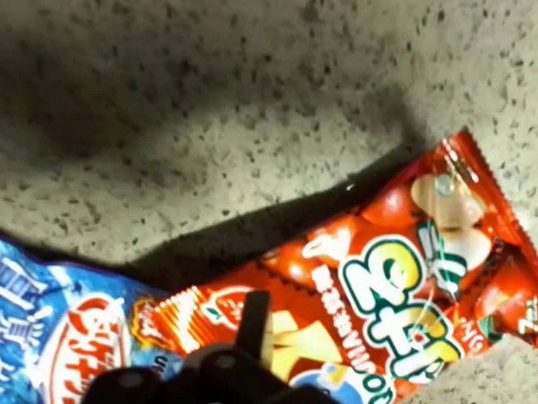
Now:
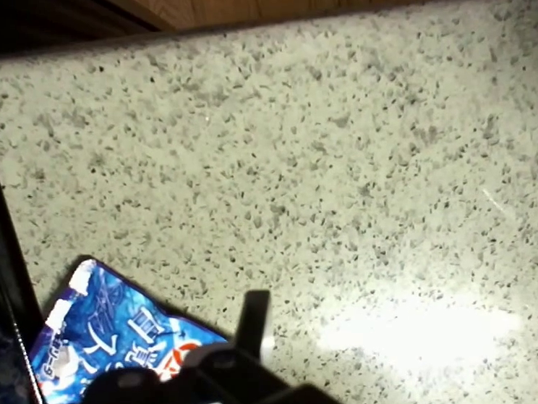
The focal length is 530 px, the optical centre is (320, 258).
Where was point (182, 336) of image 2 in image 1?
[77, 290]
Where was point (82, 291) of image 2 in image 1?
out of view
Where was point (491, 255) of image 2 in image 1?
[515, 89]
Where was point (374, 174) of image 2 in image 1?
out of view
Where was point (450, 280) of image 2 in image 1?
hidden
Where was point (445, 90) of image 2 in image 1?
out of view
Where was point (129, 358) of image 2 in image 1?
out of view
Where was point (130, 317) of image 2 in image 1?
out of view
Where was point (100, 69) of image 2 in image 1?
out of view
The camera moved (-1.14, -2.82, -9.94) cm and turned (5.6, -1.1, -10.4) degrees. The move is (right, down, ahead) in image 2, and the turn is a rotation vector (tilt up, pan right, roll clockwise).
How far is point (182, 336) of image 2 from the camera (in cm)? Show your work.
In image 1: (77, 290)
Lens distortion: small
Corrected for the turn = (77, 290) rotated by (-5.6, 1.1, 10.4) degrees = (81, 298)
Shift in x = 81 - 182 = -101 px
Pixels from centre = 81 - 320 = -239 px
Depth = (focal length * move right - pixels from centre * move ahead) / shift = (530 * (-1.14) - (-239) * (-9.94)) / (-101) = (-604.2 - 2375.66) / (-101) = -2979.86 / (-101) = 29.5 cm
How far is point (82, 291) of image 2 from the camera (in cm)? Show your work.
In image 1: out of view, so can't triangulate
Depth by eye ≈ 28.6 cm
